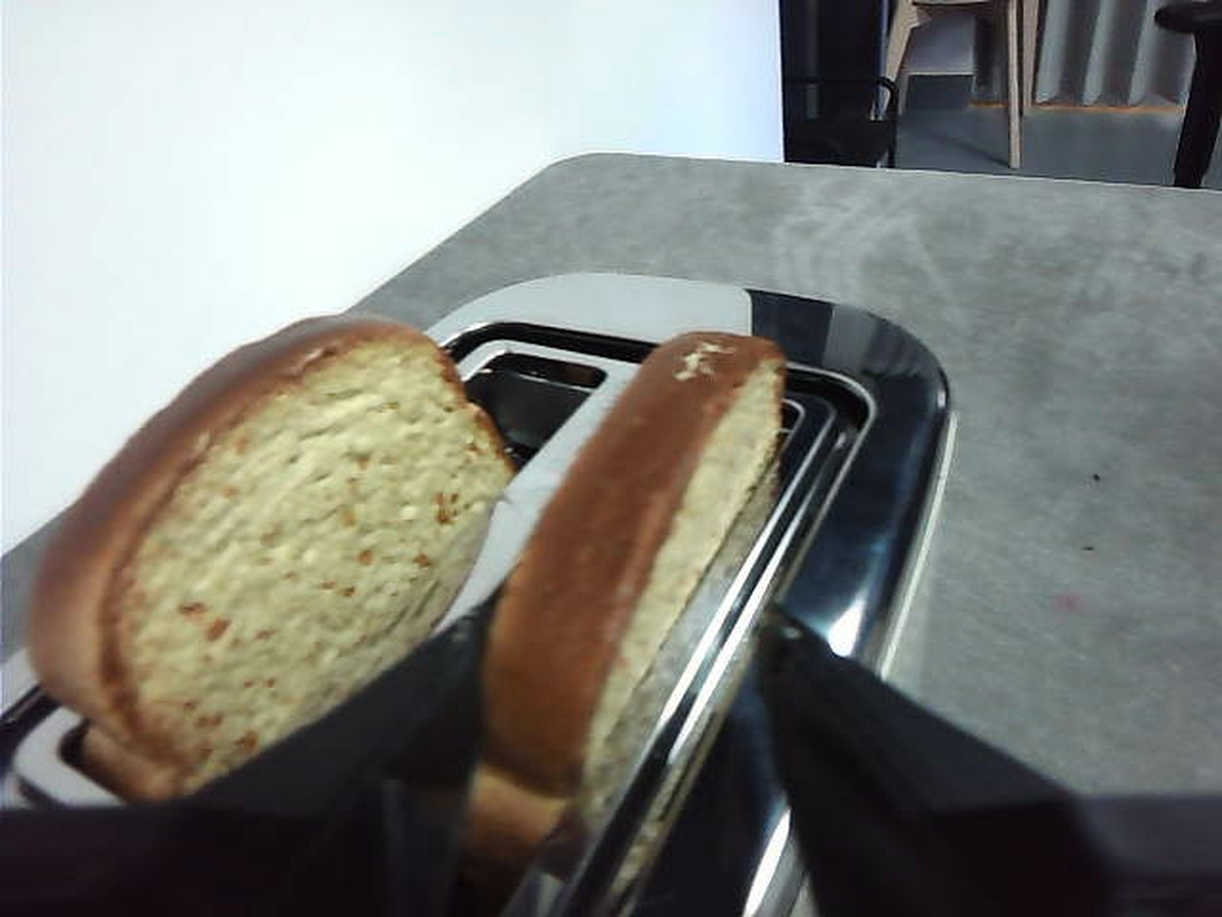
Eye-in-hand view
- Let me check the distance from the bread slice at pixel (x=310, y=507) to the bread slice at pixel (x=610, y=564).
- ~7.7cm
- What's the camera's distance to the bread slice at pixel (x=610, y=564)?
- ~12.0cm
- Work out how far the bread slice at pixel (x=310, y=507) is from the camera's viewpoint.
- ~17.0cm
